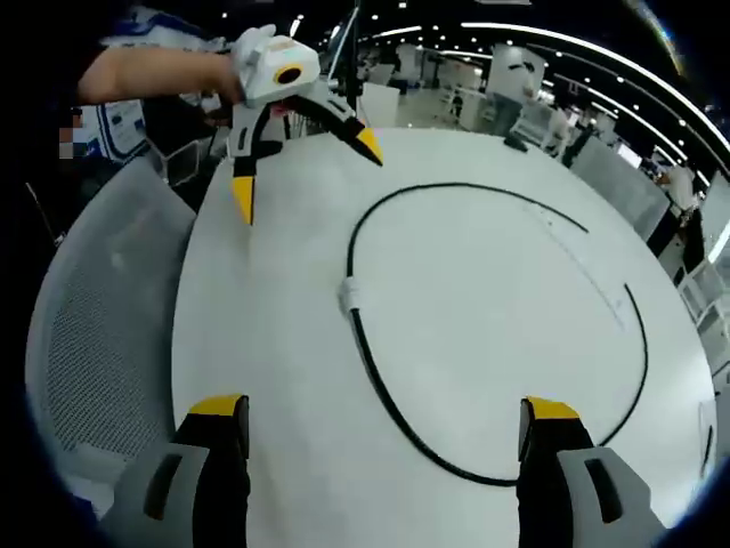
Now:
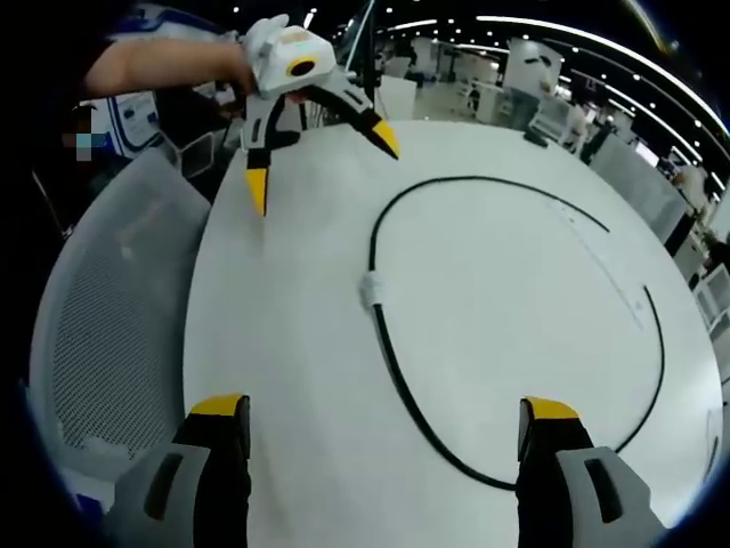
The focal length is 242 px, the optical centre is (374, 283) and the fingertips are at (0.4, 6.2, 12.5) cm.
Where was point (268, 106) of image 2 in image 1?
[254, 115]
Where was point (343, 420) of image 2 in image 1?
[327, 423]
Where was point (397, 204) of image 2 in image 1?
[378, 211]
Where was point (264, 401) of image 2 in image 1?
[256, 403]
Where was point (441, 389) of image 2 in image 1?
[421, 392]
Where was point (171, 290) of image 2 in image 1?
[159, 299]
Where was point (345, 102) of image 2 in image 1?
[328, 111]
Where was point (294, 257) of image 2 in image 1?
[278, 264]
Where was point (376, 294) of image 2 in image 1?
[352, 299]
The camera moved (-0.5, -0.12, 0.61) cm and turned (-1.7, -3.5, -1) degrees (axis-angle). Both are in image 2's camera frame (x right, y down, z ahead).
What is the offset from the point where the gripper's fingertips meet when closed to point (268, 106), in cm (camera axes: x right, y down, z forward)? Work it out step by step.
Same point in image 1: (254, 115)
Lens distortion: too large to triangulate
Estimated depth ~ 17.5 cm
Right of the camera ~ -10.4 cm
Down from the camera ~ -17.5 cm
From the fingertips = (right, down, depth) - fingertips = (-10.4, -17.5, 17.5) - (0.4, 6.2, 12.5) = (-10.8, -23.7, 5.0) cm
Would closing now pinch that exact spot? no
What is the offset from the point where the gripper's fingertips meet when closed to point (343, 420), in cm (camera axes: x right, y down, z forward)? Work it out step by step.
Same point in image 1: (327, 423)
Lens distortion: too large to triangulate
Estimated depth ~ 15.8 cm
Right of the camera ~ -2.2 cm
Down from the camera ~ 10.2 cm
From the fingertips = (right, down, depth) - fingertips = (-2.2, 10.2, 15.8) - (0.4, 6.2, 12.5) = (-2.6, 4.0, 3.3) cm
Would closing now pinch that exact spot? no
